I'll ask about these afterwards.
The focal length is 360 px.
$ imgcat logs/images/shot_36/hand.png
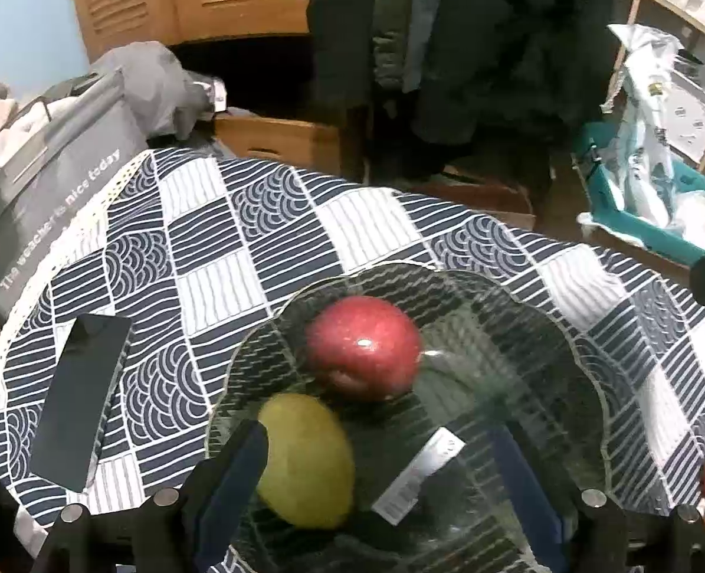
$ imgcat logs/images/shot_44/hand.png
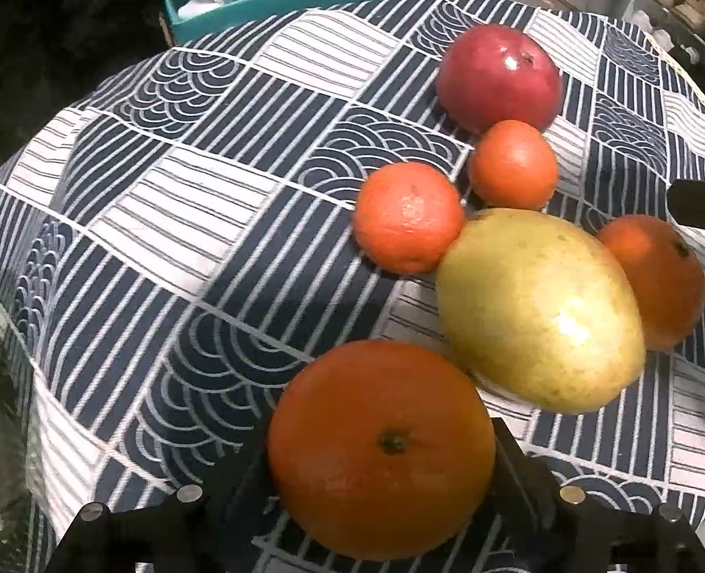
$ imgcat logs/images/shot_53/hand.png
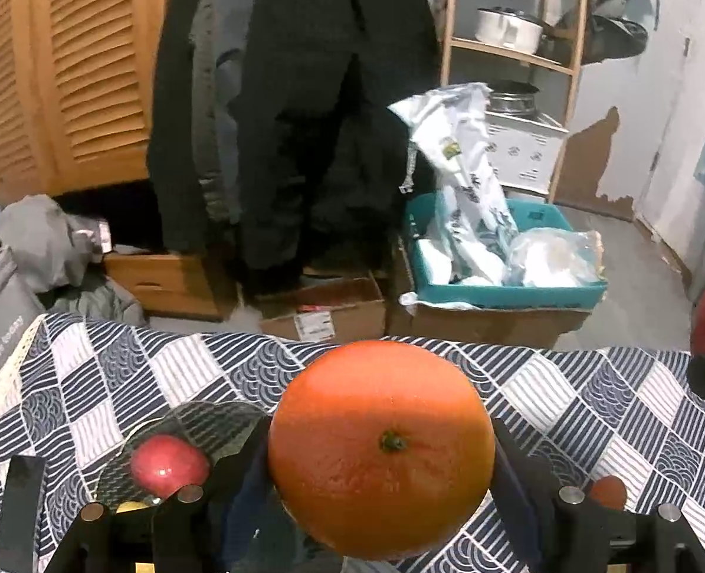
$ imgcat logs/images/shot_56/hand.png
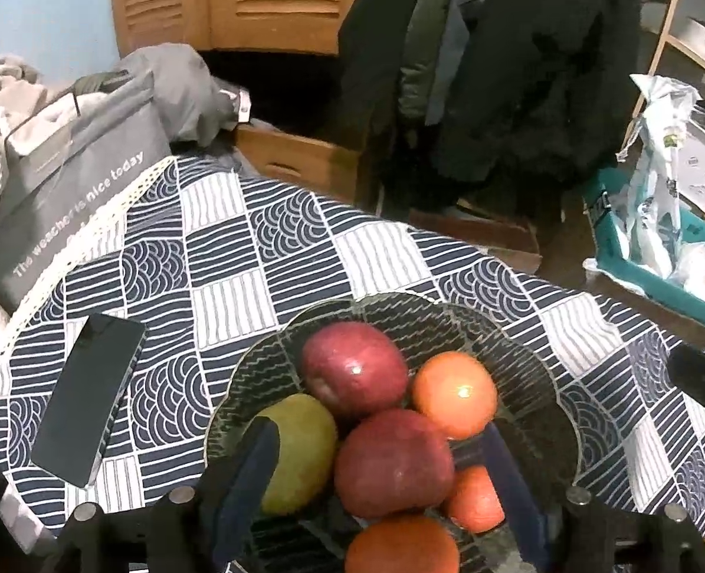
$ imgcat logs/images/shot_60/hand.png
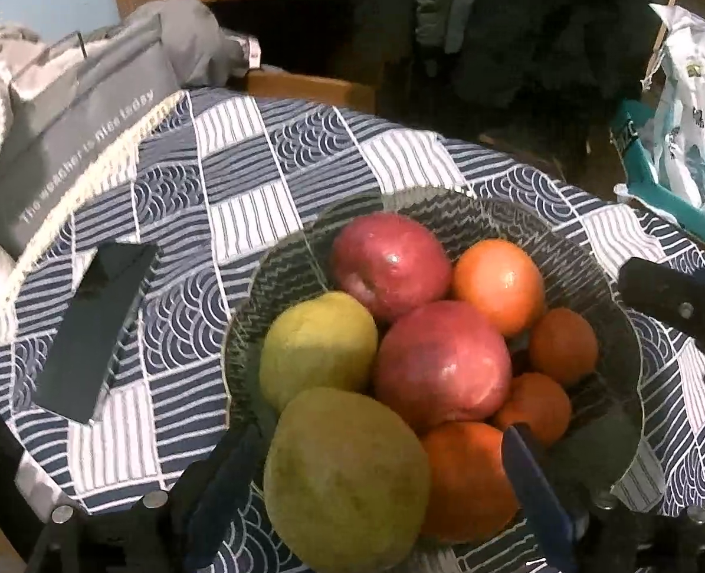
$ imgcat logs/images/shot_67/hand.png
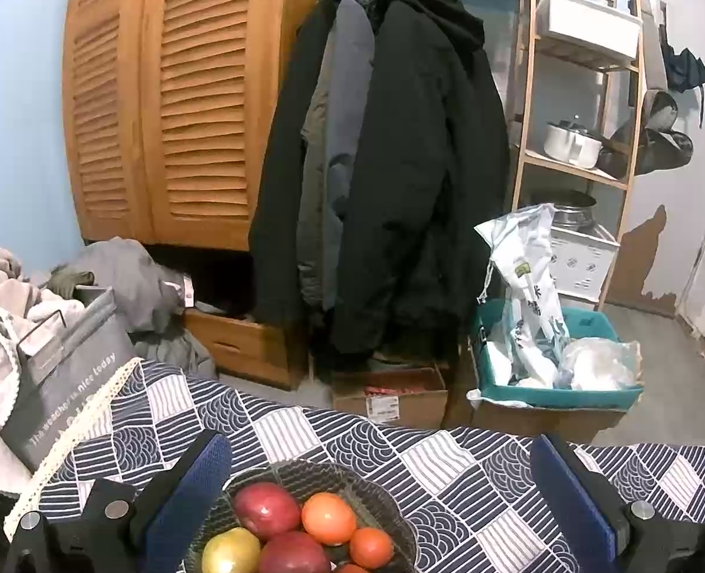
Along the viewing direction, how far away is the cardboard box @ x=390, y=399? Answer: Maybe 0.797 m.
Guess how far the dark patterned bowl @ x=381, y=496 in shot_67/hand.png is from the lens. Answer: Maybe 0.339 m.
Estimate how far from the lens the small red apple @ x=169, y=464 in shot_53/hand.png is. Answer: I'd say 0.257 m.
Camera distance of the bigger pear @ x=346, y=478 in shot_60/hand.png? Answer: Looks like 0.104 m.
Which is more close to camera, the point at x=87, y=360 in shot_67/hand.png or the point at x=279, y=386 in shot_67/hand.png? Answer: The point at x=87, y=360 in shot_67/hand.png is closer to the camera.
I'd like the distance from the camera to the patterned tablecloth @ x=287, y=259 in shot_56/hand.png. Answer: 0.342 m, roughly.
